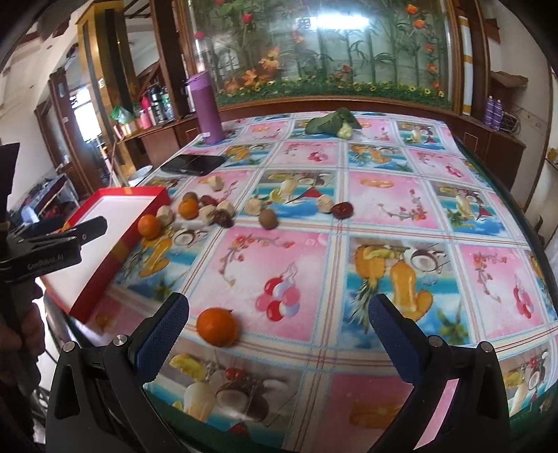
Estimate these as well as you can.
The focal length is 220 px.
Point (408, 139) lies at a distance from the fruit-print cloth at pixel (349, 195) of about 33 centimeters.
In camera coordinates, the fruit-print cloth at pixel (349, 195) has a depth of 28 centimeters.
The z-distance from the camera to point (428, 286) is 16 centimeters.
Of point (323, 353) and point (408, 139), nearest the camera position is point (323, 353).
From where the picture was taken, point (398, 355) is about 7 centimeters away.
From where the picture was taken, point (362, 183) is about 30 centimeters away.
